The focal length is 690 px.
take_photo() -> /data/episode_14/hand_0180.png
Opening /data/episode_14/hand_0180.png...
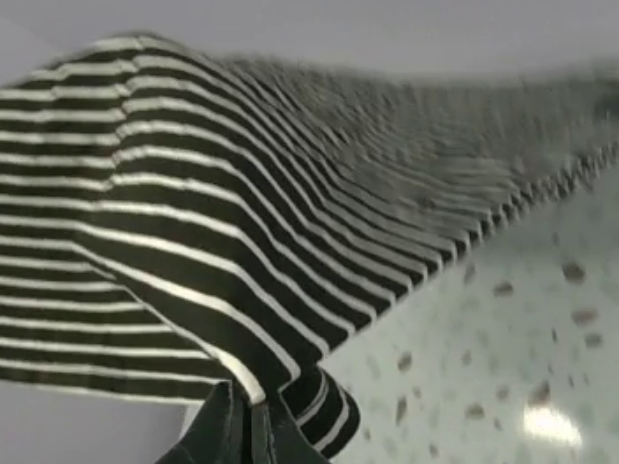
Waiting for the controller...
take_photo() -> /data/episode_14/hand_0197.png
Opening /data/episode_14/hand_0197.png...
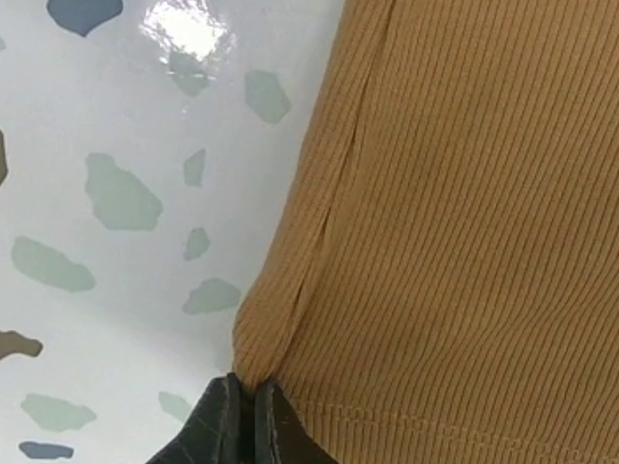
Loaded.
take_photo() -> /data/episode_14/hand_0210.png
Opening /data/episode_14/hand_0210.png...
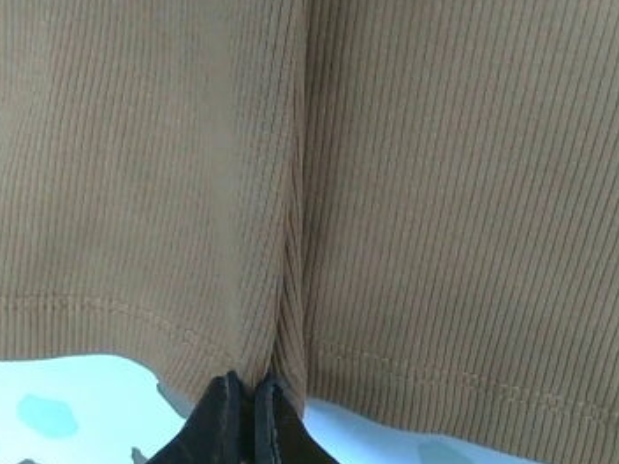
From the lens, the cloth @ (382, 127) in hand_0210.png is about 13.4 cm away.
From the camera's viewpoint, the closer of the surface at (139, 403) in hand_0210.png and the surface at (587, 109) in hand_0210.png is the surface at (587, 109) in hand_0210.png.
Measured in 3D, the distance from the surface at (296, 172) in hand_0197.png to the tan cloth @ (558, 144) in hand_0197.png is 5.0 cm.
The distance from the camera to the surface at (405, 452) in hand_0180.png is 61.9 cm.
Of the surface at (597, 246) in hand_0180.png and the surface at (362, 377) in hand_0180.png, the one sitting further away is the surface at (362, 377) in hand_0180.png.
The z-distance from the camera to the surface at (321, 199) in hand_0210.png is 14.0 cm.
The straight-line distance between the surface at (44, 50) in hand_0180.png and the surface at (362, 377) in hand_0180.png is 52.7 cm.
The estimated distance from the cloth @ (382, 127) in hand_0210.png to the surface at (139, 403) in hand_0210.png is 9.5 cm.
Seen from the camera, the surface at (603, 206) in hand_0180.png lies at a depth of 57.0 cm.
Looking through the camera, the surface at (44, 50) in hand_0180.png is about 81.6 cm away.
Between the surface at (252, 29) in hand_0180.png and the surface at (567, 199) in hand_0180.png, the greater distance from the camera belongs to the surface at (252, 29) in hand_0180.png.
